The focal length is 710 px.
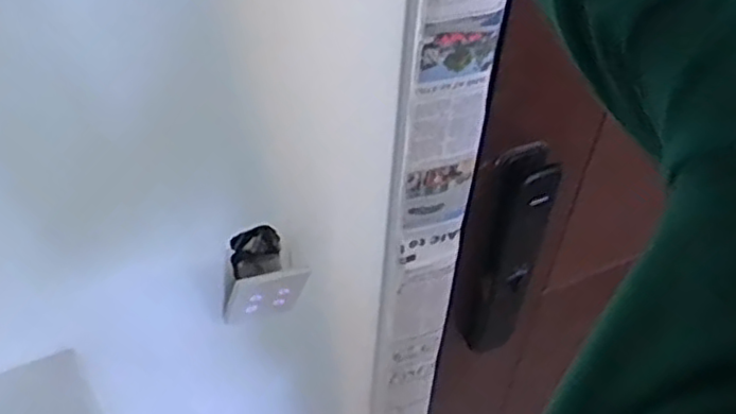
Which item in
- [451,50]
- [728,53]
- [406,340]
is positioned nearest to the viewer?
[728,53]

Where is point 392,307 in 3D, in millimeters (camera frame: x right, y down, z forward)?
(35, 141, 1002)

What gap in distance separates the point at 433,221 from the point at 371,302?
23.2cm

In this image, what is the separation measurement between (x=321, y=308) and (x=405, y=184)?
291 mm

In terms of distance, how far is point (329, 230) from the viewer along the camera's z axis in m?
0.956

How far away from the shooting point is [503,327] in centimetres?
114.1

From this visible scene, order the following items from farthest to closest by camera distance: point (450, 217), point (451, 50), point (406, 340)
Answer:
point (406, 340)
point (450, 217)
point (451, 50)

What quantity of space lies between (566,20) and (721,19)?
3.38 inches

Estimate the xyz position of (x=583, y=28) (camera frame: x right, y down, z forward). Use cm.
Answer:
(9.0, -7.4, 29.7)

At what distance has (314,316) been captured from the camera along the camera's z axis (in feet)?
3.461

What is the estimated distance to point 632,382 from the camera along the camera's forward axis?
0.276 meters

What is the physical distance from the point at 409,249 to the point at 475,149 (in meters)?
0.163

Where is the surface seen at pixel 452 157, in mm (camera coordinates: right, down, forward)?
(99, -58, 833)

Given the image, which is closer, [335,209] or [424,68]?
[424,68]

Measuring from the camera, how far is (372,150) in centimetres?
93.4

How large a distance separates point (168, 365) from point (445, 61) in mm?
509

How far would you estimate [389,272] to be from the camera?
965 mm

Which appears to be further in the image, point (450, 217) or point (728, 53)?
point (450, 217)

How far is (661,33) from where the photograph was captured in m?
0.255

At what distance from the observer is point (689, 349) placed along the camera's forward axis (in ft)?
0.831

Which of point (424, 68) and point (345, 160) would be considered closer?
point (424, 68)

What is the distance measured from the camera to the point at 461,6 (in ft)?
2.246

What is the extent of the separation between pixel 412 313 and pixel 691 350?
780mm
